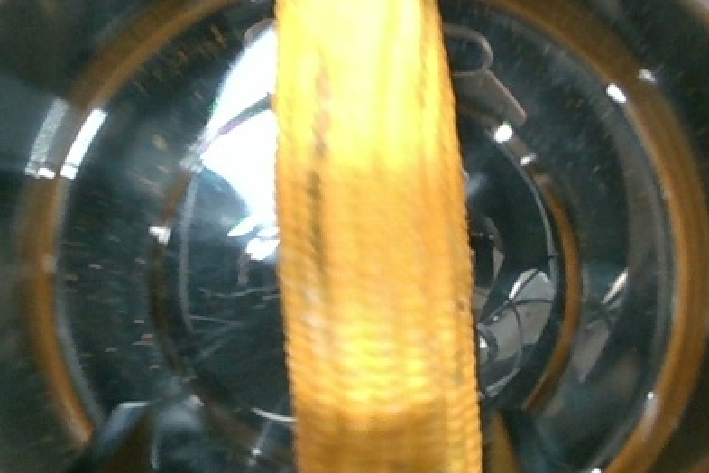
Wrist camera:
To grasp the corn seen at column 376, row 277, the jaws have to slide right.
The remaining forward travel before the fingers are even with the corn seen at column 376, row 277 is 0.7in.
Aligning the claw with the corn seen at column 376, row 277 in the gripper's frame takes 0.4in to the right and 1.3in up.
